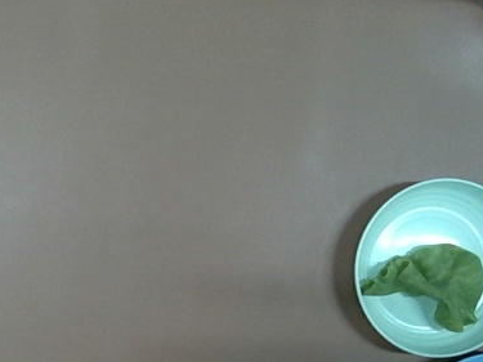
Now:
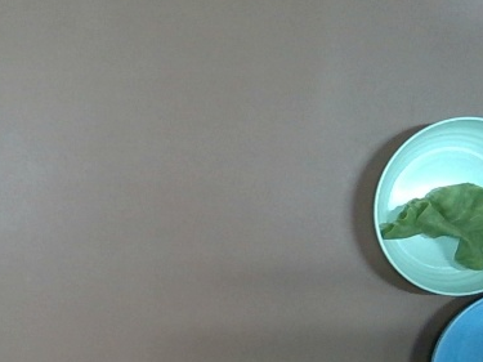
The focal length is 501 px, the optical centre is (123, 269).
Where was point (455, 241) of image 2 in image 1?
[434, 301]
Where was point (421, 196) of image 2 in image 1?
[403, 254]
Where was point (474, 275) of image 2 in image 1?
[452, 336]
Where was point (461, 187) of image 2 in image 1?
[442, 247]
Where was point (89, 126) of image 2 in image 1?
[70, 162]
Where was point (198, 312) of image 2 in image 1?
[171, 359]
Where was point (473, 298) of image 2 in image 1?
[450, 360]
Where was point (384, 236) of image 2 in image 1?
[364, 292]
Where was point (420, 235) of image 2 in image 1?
[400, 293]
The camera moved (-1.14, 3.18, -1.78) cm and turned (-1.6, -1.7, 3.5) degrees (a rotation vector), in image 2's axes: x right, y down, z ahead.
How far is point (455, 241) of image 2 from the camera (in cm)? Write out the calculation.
In image 1: (434, 301)
Lens distortion: small
With the camera's turn undone = (434, 301) rotated by (1.6, 1.7, -3.5) degrees = (456, 268)
Disparity in y = 268 - 241 = 27 px
Pixels from centre = 268 - 269 = -1 px
Depth = (focal length * move down - pixels from centre * move ahead) / disparity = (501 * 3.18 - (-1) * (-1.78)) / 27 = (1593.18 - 1.78) / 27 = 1591.4 / 27 = 58.9 cm
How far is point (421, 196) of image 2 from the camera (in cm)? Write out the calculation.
In image 1: (403, 254)
Lens distortion: small
With the camera's turn undone = (403, 254) rotated by (1.6, 1.7, -3.5) degrees = (421, 222)
Disparity in y = 222 - 196 = 26 px
Pixels from centre = 222 - 269 = -47 px
Depth = (focal length * move down - pixels from centre * move ahead) / disparity = (501 * 3.18 - (-47) * (-1.78)) / 26 = (1593.18 - 83.66) / 26 = 1509.52 / 26 = 58.1 cm
